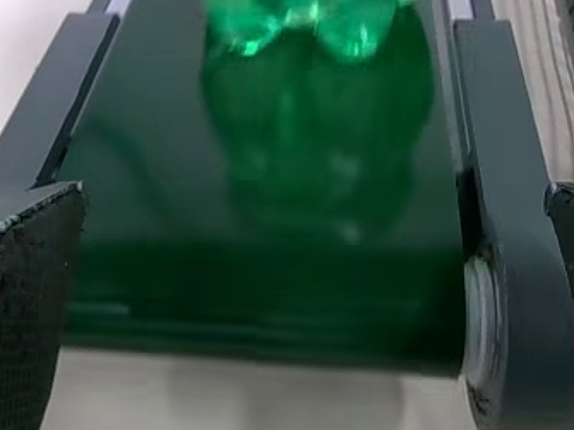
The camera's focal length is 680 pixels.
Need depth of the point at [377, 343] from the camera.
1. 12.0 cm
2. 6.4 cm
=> 1. 12.0 cm
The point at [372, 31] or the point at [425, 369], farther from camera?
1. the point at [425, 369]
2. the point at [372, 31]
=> 2. the point at [372, 31]
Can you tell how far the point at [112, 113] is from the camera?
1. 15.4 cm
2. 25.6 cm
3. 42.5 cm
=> 1. 15.4 cm
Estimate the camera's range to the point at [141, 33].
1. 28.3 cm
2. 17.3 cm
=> 2. 17.3 cm
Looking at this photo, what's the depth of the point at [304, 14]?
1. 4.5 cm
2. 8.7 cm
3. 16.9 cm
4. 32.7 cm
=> 3. 16.9 cm
